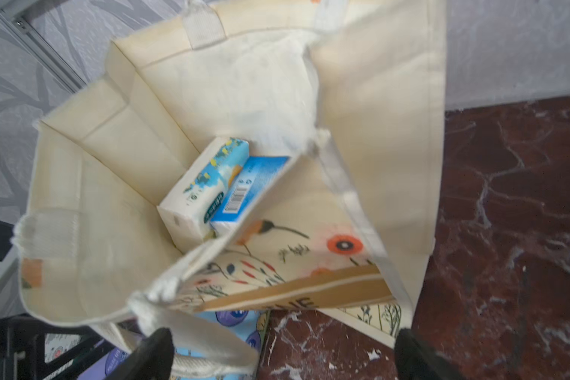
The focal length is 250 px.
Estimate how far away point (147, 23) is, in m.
0.52
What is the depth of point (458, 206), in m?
0.36
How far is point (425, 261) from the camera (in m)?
0.32
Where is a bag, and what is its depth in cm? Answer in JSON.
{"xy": [283, 39], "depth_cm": 24.5}
